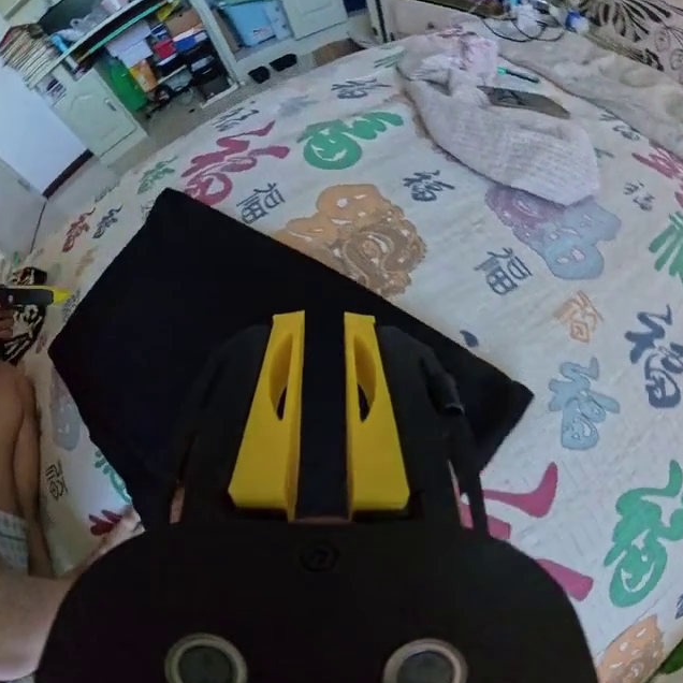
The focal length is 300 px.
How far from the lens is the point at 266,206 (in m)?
0.352

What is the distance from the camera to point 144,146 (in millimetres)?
1353

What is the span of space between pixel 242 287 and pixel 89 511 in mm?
361

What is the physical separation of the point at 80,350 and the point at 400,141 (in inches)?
21.40

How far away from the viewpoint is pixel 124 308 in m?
0.337

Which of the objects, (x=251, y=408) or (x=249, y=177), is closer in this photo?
(x=251, y=408)

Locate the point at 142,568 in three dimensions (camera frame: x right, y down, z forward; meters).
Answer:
(-0.036, 0.043, 0.039)

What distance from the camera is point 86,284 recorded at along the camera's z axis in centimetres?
38.6

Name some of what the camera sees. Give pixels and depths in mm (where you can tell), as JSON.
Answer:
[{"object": "shirt", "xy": [215, 294], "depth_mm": 312}, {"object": "pink blanket", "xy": [505, 133], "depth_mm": 270}, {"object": "wardrobe", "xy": [161, 15]}]

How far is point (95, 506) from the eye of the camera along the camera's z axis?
0.892ft

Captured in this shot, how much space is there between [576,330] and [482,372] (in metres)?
0.107

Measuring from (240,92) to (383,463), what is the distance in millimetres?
1989

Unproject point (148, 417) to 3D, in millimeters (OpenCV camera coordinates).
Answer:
(-206, 84, 278)

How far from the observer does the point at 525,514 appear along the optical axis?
19.2cm

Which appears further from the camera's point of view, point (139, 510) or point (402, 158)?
point (402, 158)

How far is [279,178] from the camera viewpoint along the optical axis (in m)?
0.365

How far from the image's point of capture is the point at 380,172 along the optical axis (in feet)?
1.112
